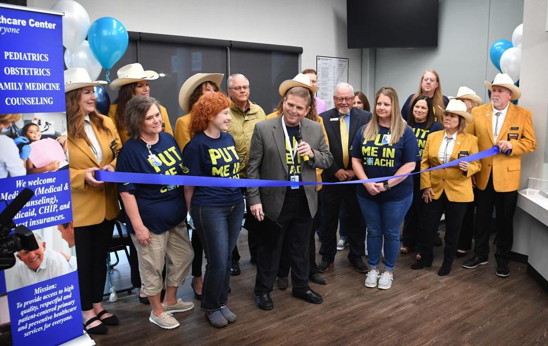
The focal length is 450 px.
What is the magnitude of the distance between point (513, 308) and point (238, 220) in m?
2.13

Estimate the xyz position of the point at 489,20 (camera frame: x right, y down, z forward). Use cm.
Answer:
(301, -214, 627)

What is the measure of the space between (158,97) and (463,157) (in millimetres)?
3598

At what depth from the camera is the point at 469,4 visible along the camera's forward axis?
6441 millimetres

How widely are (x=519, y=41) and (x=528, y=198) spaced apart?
1945mm

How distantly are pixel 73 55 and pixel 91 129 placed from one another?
5.01ft

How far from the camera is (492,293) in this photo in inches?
141

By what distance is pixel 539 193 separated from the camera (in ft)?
13.0

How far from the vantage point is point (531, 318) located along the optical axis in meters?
3.13

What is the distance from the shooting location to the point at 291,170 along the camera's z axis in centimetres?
314

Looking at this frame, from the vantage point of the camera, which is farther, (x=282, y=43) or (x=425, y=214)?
(x=282, y=43)

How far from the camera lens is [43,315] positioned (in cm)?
226

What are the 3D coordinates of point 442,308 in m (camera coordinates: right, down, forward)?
(1.24, 1.00, 3.31)

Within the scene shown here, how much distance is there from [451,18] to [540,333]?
510 centimetres

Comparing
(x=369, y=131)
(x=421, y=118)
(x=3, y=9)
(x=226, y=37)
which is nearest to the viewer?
(x=3, y=9)

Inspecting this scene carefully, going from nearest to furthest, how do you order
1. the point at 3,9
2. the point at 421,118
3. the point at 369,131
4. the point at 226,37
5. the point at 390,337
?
the point at 3,9
the point at 390,337
the point at 369,131
the point at 421,118
the point at 226,37

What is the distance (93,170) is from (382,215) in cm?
219

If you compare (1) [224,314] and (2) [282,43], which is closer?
(1) [224,314]

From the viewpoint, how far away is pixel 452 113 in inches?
151

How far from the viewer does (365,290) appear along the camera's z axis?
11.9 ft

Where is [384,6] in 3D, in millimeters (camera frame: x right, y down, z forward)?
(1700, -2566, 6902)

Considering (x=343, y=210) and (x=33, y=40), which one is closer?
(x=33, y=40)

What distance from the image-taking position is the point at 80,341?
239 cm
